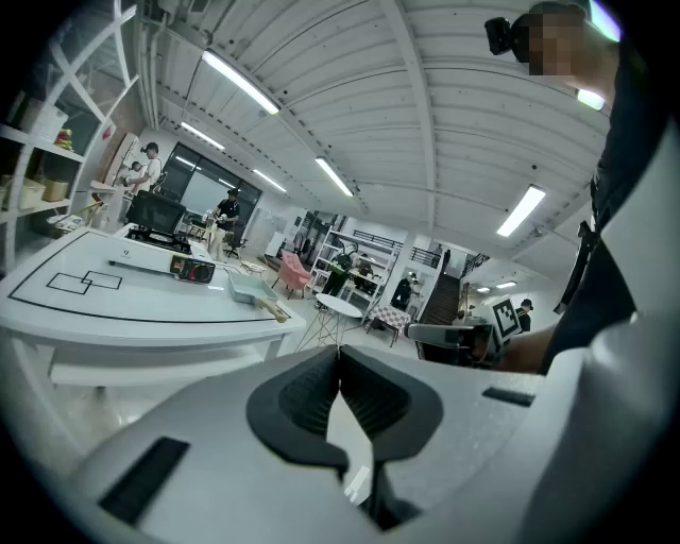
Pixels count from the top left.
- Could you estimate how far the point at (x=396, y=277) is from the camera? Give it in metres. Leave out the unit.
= 3.80
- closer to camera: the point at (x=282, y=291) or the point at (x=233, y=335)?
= point at (x=233, y=335)
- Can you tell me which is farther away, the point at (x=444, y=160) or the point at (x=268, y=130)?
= point at (x=268, y=130)
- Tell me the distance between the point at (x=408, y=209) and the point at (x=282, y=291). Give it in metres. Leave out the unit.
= 3.38
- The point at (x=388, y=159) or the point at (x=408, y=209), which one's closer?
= point at (x=388, y=159)
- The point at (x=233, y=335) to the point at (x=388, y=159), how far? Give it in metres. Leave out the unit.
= 2.91
